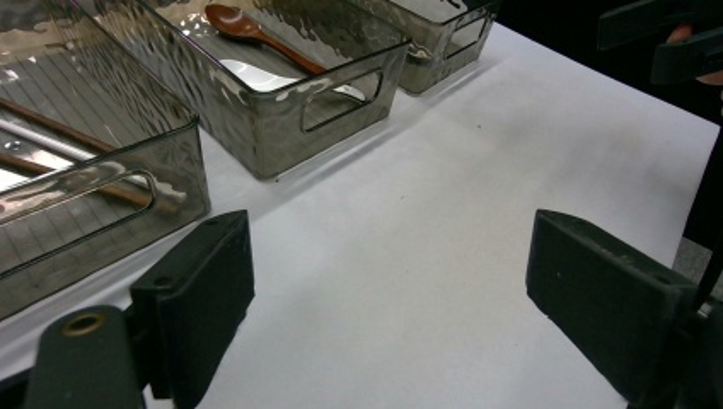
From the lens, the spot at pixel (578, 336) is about 78mm away.
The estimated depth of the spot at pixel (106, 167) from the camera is 170mm.
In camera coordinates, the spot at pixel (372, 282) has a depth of 236mm.
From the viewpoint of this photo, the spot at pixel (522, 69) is 470mm away.
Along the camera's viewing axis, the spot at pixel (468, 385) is 204mm out.
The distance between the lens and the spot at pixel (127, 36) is 318mm.
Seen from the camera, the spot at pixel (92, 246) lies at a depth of 193mm.
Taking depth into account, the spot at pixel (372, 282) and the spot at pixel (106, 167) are 156mm apart.
